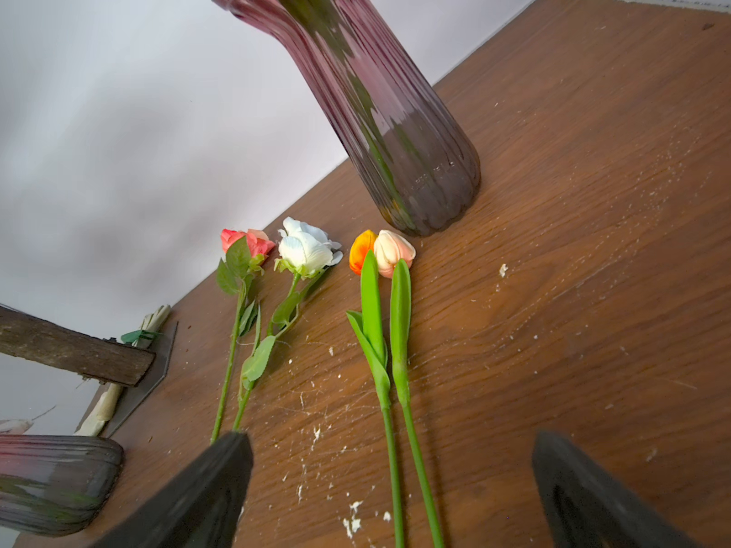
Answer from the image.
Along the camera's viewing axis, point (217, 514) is 0.082 meters out.
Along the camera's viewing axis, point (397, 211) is 0.277 meters out.
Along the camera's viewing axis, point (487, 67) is 0.402 meters out.
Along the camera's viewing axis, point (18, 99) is 0.483 meters out.
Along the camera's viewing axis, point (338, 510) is 0.205 meters out.
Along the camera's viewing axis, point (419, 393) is 0.213 meters out.
